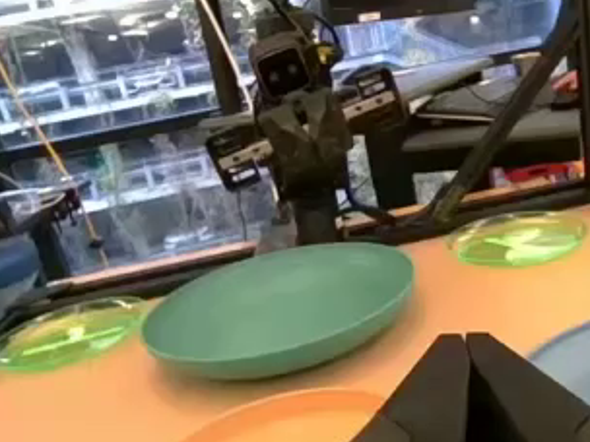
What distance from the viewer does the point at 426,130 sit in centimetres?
113.1

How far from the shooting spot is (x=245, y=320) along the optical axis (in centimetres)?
64.1

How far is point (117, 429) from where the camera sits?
499 mm

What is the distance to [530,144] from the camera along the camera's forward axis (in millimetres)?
1025

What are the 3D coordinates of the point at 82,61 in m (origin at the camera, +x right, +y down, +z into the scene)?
(-0.983, -0.755, 3.215)

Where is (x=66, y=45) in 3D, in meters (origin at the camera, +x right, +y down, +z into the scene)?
(-1.046, -0.821, 3.200)

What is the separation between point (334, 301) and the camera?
638 millimetres

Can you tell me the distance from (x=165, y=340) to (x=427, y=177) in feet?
2.20

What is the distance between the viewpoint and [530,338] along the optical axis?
47.6 cm

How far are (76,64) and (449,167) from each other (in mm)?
2570

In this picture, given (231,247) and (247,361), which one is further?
(231,247)

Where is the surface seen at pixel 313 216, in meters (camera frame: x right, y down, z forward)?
(0.024, -0.005, 0.738)

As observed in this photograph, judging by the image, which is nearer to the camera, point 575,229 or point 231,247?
point 575,229

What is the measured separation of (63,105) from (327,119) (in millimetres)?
2972

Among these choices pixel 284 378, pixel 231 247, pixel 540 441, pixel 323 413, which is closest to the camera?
pixel 540 441

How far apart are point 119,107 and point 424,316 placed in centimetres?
292.4

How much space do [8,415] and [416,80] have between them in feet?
3.03

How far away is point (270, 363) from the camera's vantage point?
1.625ft

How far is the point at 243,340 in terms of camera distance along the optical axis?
23.76 inches

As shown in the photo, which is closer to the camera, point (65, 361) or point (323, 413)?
point (323, 413)

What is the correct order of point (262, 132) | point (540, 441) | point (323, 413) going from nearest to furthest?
1. point (540, 441)
2. point (323, 413)
3. point (262, 132)

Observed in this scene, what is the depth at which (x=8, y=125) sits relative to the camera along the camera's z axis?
331.7cm

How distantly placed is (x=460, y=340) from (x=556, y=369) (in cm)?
31.2
